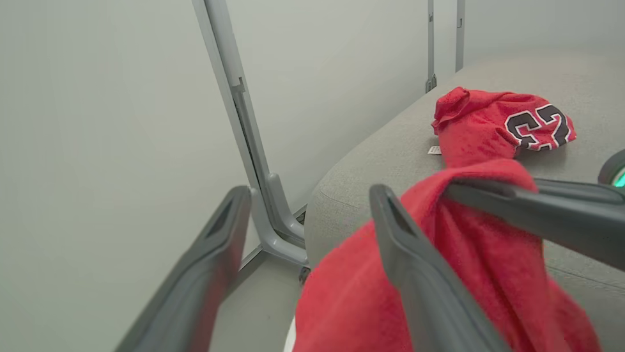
1. Measure the straight-line distance from the point at <410, 251> to the seat seen at <612, 86>. Use a full sentence.
The 3D distance between the point at <410, 251> and the seat seen at <612, 86> comes to 84.8 cm.
2. Say how far the point at <26, 163> is from the point at <448, 123>. Use a full sentence.
The point at <26, 163> and the point at <448, 123> sit about 62.9 cm from each other.
3. Work out whether the seat seen at <612, 86> or the point at <26, 163> is the more distant one. Use a full sentence.
In this photo, of the seat seen at <612, 86> and the point at <26, 163>, the more distant one is the seat seen at <612, 86>.
4. What is the depth value of the point at <410, 251>? Use a full sentence.
Relative to the camera, the point at <410, 251> sits at a depth of 7.3 cm.
5. How much further from the camera does the point at <215, 72> appear to be than the point at <448, 123>? Use a full sentence.
Depth-wise, the point at <215, 72> exceeds the point at <448, 123> by 19.2 cm.
6. I want the one farther from the camera, the point at <352, 182> or the point at <493, 155>. Use a full sentence.
When the point at <352, 182> and the point at <493, 155> are compared by camera distance, the farther is the point at <352, 182>.
7. How far away from the viewer does the point at <586, 205> sit? Use a full sentence.
The distance between the lens and the point at <586, 205> is 11.2 cm.
